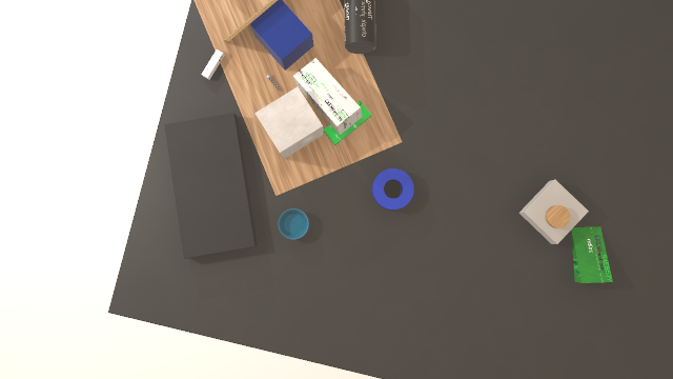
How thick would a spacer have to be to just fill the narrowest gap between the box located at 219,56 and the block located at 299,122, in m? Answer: 0.117
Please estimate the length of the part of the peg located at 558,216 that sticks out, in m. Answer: 0.010
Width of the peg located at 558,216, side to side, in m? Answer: 0.037
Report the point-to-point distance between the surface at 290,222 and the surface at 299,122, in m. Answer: 0.172
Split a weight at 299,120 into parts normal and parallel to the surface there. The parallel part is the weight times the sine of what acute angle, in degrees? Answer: 0
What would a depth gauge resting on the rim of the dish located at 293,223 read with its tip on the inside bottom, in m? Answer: 0.014
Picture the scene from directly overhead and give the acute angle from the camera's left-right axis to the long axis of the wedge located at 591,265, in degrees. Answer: 88
